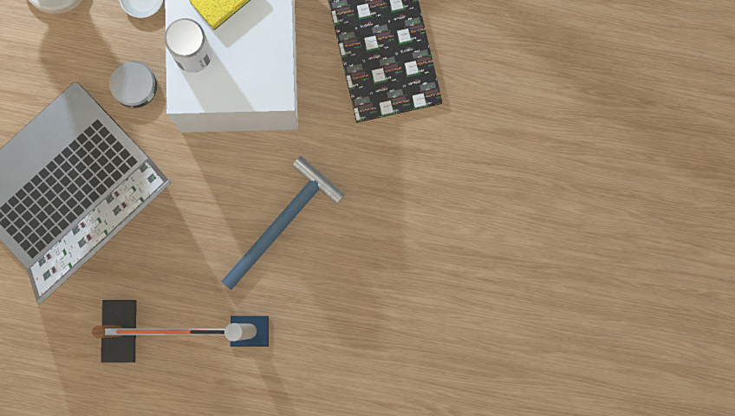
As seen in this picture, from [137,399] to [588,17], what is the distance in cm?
111.6

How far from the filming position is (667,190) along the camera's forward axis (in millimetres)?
2285

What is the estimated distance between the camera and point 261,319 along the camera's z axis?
2.224m

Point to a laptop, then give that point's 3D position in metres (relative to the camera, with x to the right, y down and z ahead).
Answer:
[70,187], at (-0.552, -0.038, 2.240)

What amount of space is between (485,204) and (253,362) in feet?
1.725

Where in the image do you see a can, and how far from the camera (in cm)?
(188, 45), 195.6 cm

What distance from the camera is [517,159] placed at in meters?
2.282

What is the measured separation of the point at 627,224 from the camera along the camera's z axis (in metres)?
2.276

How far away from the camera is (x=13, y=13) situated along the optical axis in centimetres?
228.2

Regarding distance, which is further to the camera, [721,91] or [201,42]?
[721,91]

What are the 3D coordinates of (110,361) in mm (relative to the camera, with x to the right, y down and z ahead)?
(-471, 282, 2209)

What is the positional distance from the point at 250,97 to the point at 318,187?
255mm

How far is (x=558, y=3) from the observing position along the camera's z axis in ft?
7.592

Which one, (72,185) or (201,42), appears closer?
(201,42)

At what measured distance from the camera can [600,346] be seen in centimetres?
225.2

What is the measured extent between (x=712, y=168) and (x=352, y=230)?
0.694 metres

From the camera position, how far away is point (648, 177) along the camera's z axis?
2.286 meters

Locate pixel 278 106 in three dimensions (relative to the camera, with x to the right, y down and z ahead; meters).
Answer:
(-0.153, -0.175, 2.074)

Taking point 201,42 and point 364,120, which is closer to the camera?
point 201,42
